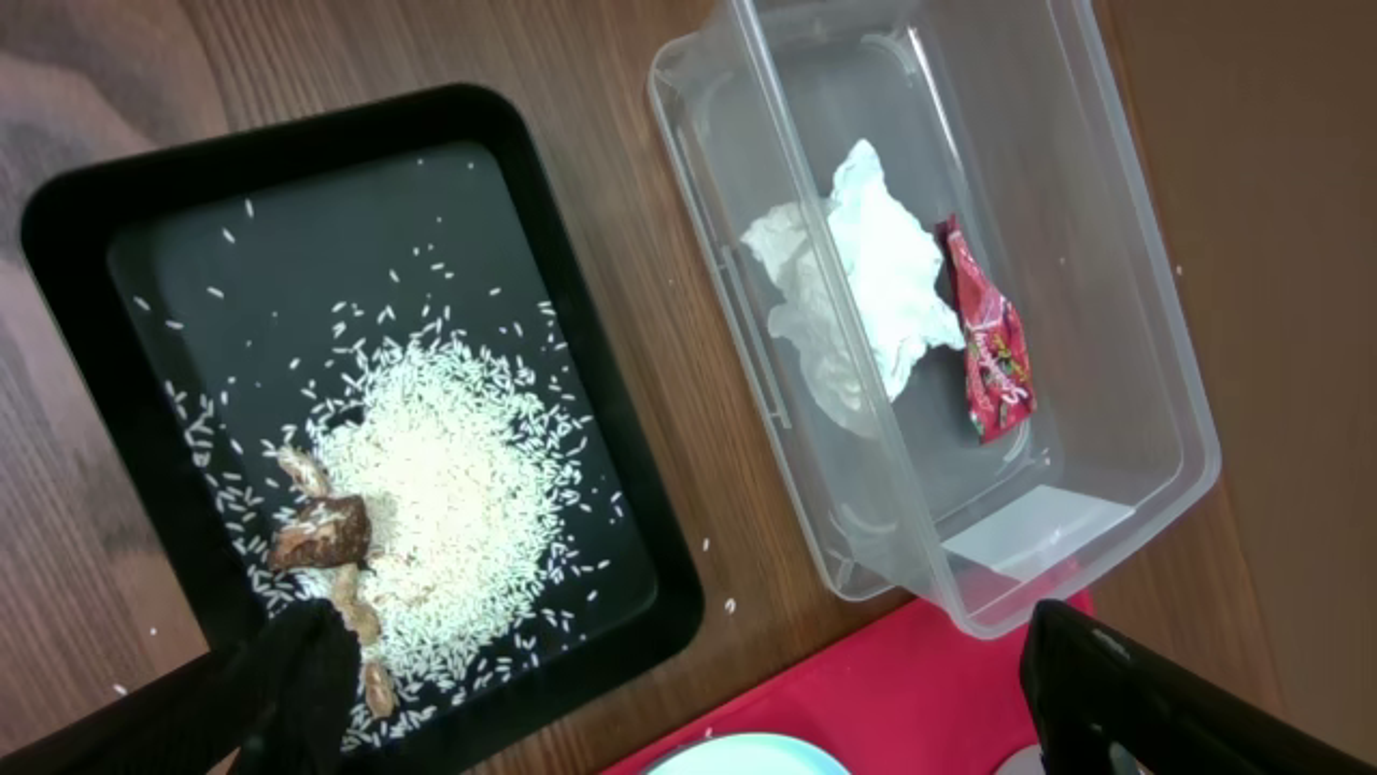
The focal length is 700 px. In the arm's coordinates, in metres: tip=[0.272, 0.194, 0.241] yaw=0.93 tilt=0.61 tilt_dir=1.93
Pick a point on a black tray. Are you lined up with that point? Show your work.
Black tray: pixel (394, 175)
Where the gripper would land, going straight down: (499, 479)
Error right in the image ~ -0.051 m
Error up in the image ~ 0.142 m
Image right, in the arm's axes = (cos(yaw), sin(yaw)) = (cos(0.93), sin(0.93)) = (0.598, 0.802)
Image up, in the arm's axes = (-sin(yaw), cos(yaw)) = (-0.802, 0.598)
Move = error right * image right + error up * image up = -0.051 * (0.598, 0.802) + 0.142 * (-0.802, 0.598) = (-0.144, 0.044) m
New position = tip + move = (0.272, 0.194) + (-0.144, 0.044) = (0.128, 0.238) m
Distance to move = sqrt((-0.144)**2 + 0.044**2) = 0.151 m
Lined up (within 0.02 m)? 0.151 >= 0.02, so no
